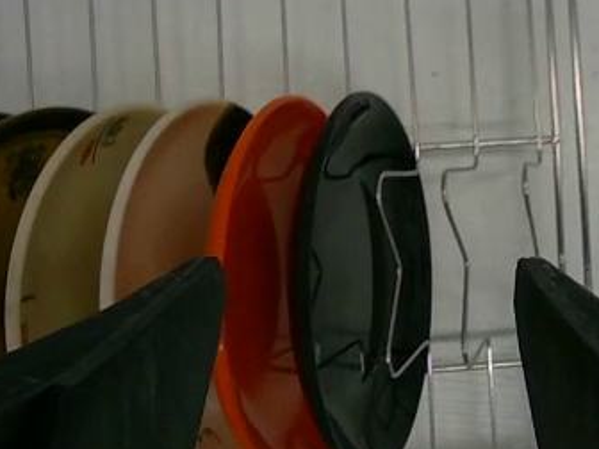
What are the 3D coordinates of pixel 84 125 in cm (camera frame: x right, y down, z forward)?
(-6.9, -3.2, 23.4)

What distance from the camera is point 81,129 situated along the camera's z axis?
23.2 centimetres

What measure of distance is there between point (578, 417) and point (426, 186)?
9.96 inches

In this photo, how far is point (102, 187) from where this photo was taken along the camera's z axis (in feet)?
0.766

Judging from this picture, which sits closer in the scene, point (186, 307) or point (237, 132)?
point (186, 307)

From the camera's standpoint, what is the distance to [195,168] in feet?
0.759

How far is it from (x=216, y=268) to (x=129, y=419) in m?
0.049

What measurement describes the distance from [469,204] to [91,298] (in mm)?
194

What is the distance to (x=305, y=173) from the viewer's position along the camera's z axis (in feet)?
0.743

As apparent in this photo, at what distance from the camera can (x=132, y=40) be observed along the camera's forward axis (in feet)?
1.141

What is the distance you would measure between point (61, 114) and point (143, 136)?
34mm

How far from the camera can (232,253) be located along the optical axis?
0.204 m

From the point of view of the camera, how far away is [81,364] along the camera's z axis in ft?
0.304

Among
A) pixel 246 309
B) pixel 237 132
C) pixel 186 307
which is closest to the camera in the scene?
pixel 186 307

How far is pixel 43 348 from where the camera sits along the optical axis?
0.100 m

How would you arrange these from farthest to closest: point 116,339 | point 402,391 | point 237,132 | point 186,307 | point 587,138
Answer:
point 587,138 → point 402,391 → point 237,132 → point 186,307 → point 116,339

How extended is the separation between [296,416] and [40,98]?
0.211m

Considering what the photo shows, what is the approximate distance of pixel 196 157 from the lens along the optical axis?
0.766ft

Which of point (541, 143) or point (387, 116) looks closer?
point (387, 116)

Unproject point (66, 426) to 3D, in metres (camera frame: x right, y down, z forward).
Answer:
(-0.027, 0.023, 0.085)

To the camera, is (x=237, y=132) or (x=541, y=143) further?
(x=541, y=143)

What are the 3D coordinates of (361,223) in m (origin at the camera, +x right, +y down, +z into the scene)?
(0.022, 0.000, 0.244)

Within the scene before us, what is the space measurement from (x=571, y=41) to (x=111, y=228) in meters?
0.248
